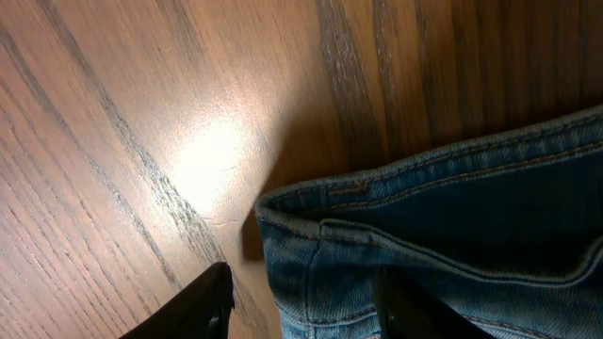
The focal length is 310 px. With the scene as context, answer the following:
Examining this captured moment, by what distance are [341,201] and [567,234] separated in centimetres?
6.2

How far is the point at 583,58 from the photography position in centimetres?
7.2

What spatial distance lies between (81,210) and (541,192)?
0.457 ft

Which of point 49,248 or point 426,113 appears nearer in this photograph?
point 426,113

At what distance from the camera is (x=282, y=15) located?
0.244 feet

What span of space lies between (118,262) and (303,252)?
71mm

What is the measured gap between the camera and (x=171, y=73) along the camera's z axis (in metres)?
0.082

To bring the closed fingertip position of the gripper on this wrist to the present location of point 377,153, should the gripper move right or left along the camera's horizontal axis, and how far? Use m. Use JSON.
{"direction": "right", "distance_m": 0.021}

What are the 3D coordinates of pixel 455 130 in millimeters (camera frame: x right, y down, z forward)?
(40, -10, 81)

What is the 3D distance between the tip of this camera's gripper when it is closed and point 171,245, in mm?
46

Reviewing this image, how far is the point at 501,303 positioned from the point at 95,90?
13.0 centimetres

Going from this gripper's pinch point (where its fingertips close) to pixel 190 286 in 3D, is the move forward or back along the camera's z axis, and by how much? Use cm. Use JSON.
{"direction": "back", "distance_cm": 2.1}

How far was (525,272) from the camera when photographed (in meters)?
0.085

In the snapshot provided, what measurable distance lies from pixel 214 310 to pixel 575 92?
106 millimetres

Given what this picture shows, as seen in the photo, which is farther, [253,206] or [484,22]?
[253,206]

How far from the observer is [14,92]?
0.088 m

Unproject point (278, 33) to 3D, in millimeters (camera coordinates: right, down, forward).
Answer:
(-6, -34, 76)

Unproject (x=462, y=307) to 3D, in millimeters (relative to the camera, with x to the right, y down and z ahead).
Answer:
(46, 40, 89)

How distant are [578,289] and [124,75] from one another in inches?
5.38

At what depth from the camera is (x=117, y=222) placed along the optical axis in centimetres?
10.2

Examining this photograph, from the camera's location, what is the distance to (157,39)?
0.079m

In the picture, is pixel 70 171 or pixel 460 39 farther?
pixel 70 171

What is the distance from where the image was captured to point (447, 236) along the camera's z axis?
8.7cm

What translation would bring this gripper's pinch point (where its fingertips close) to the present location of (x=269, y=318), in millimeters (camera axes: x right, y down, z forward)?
(-12, 21, 18)

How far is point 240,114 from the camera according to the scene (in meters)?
0.084
